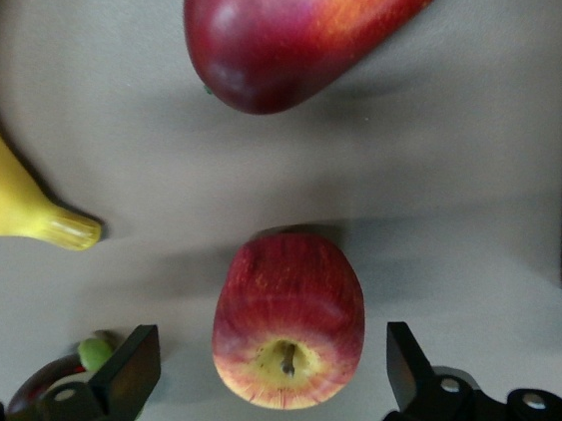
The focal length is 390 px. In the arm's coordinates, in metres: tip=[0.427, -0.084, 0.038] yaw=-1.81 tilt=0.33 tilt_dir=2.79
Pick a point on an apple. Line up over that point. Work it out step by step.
Apple: at (287, 322)
Going straight down, the gripper lands at: (275, 332)
Gap right in the picture: about 0.006 m
Gap up in the picture: about 0.013 m
Picture right, in the arm's axes = (cos(yaw), sin(yaw)) = (cos(-1.81), sin(-1.81)) = (-0.237, -0.972)
Picture up, in the arm's axes = (-sin(yaw), cos(yaw)) = (0.972, -0.237)
Move = gap right * picture right + gap up * picture up = 0.006 * (-0.237, -0.972) + 0.013 * (0.972, -0.237) = (0.011, -0.009) m
Target = tip + move = (0.427, -0.084) + (0.011, -0.009) = (0.438, -0.093) m
Distance to move = sqrt(0.011^2 + (-0.009)^2) = 0.014 m
Lined up already (within 0.02 m)? 0.014 < 0.02, so yes
